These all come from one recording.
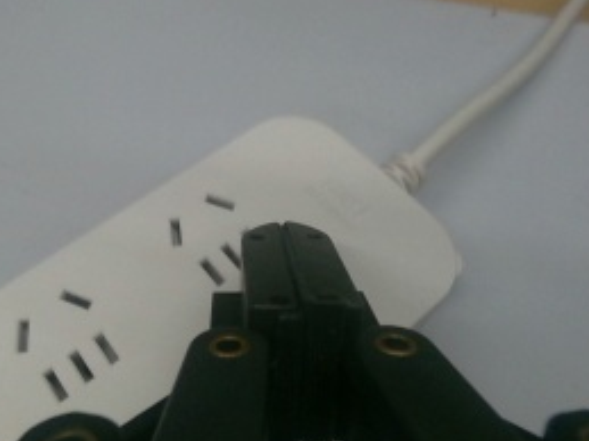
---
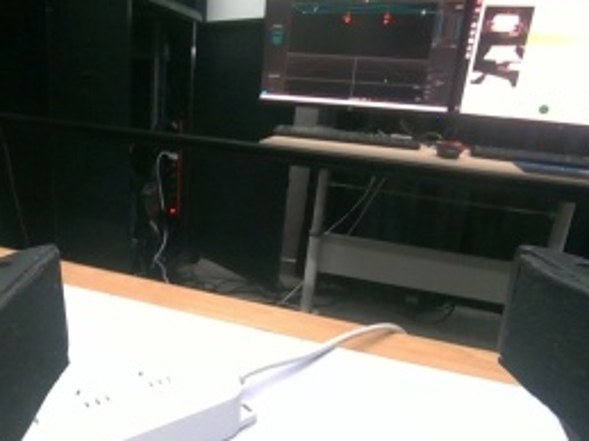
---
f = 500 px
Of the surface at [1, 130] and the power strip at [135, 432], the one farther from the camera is the surface at [1, 130].
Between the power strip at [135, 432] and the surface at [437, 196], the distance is 1.98 m.
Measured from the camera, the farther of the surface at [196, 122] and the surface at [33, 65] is the surface at [196, 122].
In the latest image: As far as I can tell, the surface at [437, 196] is 2.12 m from the camera.
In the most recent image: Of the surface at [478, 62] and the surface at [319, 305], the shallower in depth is the surface at [478, 62].
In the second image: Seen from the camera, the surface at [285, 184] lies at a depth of 2.03 m.
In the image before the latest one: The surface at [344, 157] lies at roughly 0.14 m from the camera.
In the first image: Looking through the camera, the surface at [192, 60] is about 0.20 m away.
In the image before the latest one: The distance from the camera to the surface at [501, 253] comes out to 0.17 m.
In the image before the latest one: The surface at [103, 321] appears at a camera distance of 0.11 m.
